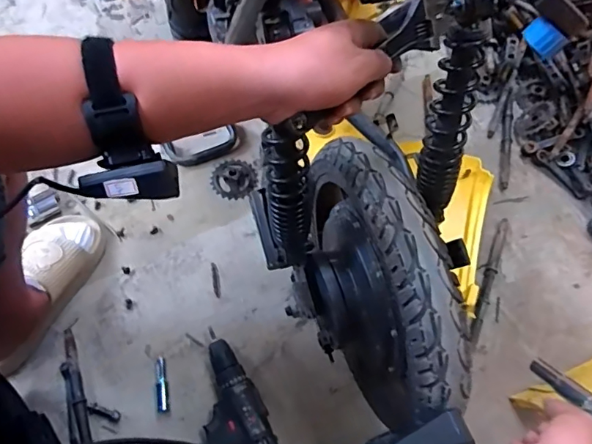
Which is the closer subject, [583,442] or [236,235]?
[583,442]

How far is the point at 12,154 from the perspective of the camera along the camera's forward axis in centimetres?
34.7

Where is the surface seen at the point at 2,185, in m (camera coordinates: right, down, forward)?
(-0.280, -0.035, 0.470)

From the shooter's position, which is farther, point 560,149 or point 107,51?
point 560,149

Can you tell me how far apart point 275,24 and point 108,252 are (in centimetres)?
57.9

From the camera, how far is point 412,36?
0.435m

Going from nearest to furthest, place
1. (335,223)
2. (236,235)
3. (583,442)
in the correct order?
(583,442) < (335,223) < (236,235)

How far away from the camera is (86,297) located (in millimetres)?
829

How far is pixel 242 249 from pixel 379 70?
53.9 cm

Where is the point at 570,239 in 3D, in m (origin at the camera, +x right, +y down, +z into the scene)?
(0.525, 0.034, 0.941)

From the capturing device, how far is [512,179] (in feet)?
3.298

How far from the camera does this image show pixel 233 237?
0.891 metres

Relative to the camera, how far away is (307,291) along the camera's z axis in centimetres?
61.8

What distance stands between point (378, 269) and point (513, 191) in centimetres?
56.6

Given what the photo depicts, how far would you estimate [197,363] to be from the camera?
2.607 ft

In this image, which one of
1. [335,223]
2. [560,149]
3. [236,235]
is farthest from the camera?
[560,149]

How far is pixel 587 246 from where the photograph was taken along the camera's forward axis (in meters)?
0.933

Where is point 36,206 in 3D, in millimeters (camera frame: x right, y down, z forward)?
(-463, -28, 878)

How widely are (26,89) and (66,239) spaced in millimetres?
543

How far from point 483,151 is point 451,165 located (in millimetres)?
514

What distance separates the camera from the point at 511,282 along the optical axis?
0.890 meters

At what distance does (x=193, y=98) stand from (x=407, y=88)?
2.733ft

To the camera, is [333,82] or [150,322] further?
[150,322]
